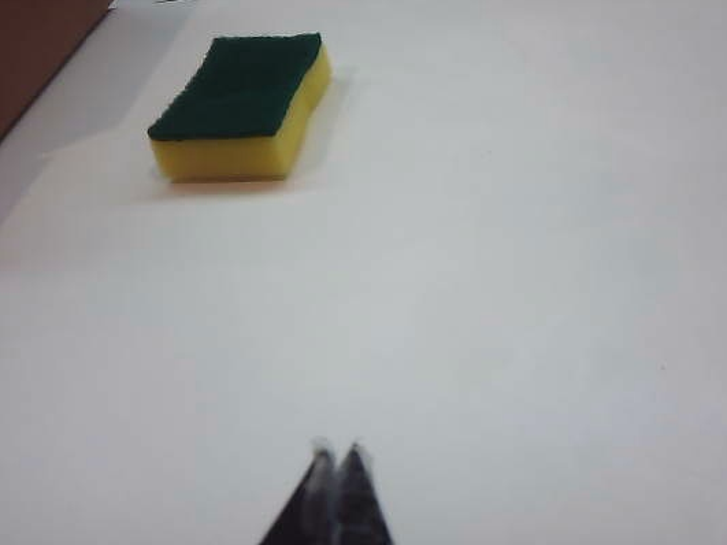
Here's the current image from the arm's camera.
Would the sponge remain out ahead of the end effector after it moves 40cm forward? Yes or no? no
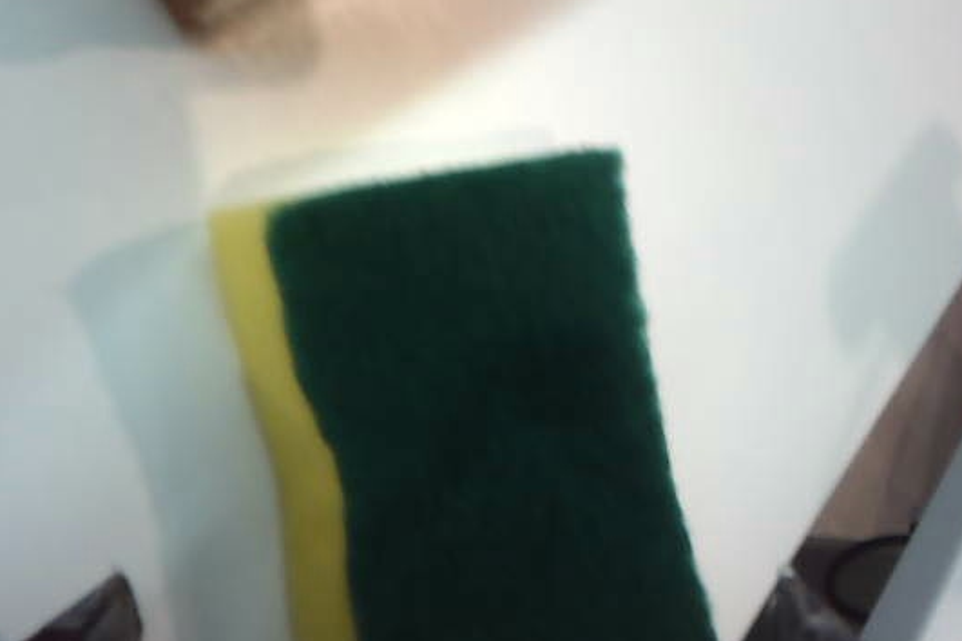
Would the sponge located at (466, 315) remain out ahead of the end effector after it moves 3cm forward? Yes or no? yes
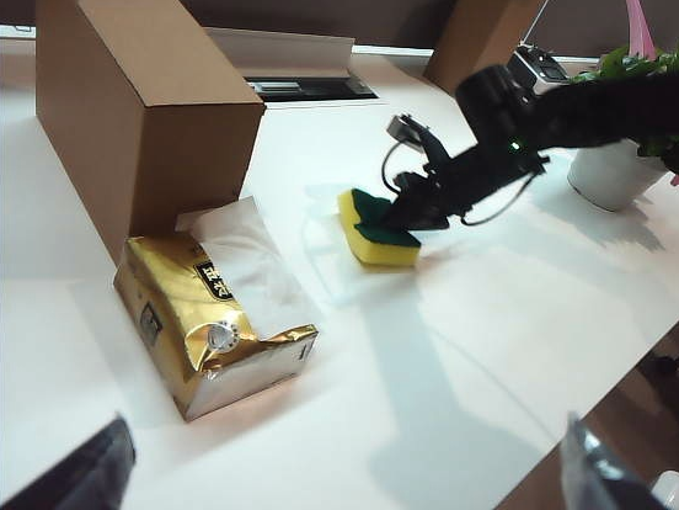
Would the brown cardboard box located at (148, 115) remain out ahead of the end effector after it moves 22cm forward? Yes or no? yes
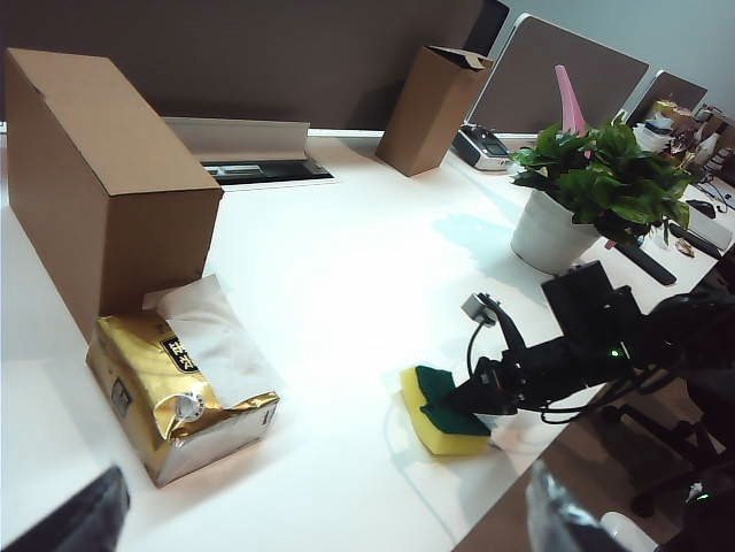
Would the brown cardboard box located at (113, 201) remain out ahead of the end effector after it moves 70cm forward? Yes or no? no
